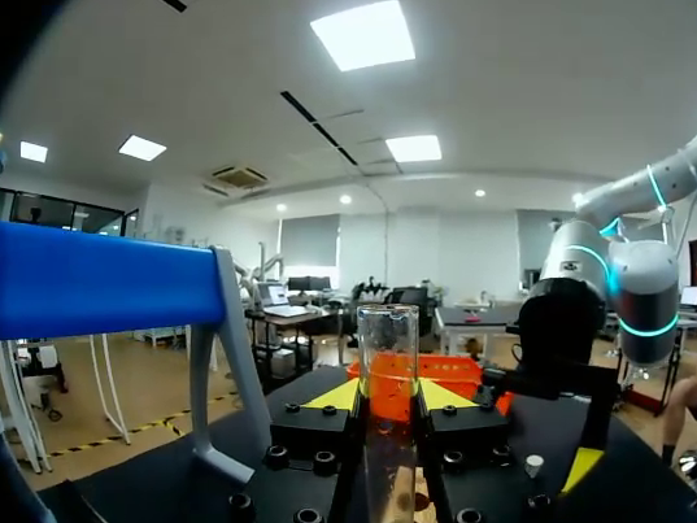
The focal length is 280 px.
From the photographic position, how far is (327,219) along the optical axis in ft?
19.92

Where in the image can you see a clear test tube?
(388, 343)

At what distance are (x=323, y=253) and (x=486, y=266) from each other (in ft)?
11.08

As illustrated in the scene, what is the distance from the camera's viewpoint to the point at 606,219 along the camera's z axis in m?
0.42

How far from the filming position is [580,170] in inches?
105.40

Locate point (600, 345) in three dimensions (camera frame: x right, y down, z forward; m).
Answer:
(4.010, 1.327, 2.898)

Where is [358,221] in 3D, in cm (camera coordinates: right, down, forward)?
(21.1, -84.8, 578.6)

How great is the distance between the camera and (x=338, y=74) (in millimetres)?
1865

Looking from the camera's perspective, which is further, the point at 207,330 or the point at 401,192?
the point at 401,192

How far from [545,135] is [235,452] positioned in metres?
3.40

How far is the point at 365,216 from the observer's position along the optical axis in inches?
225.70

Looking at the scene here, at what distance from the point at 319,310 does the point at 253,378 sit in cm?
222.1

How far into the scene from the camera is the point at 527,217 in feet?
14.97

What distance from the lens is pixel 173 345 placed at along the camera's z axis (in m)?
3.38

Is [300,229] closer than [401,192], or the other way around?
[401,192]

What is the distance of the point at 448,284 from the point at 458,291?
9.19 inches

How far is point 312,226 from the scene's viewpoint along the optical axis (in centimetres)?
621.7

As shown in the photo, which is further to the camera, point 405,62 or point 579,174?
point 579,174
